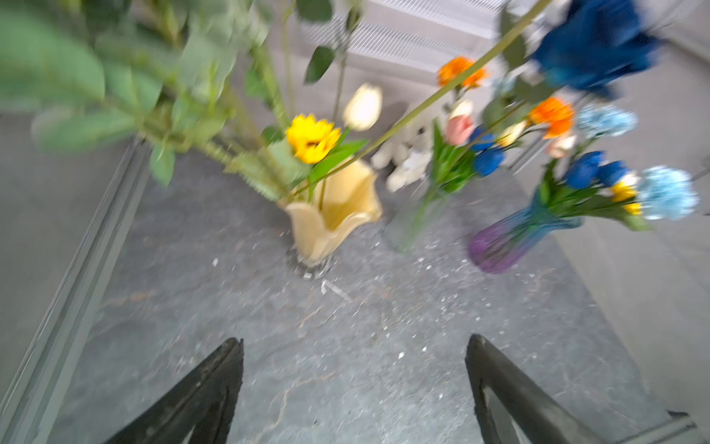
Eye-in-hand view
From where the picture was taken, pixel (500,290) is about 611 mm away.
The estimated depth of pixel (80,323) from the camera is 362 mm.
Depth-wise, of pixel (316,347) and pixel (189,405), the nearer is pixel (189,405).
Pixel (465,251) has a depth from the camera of 647 mm.
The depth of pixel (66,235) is 423 mm.
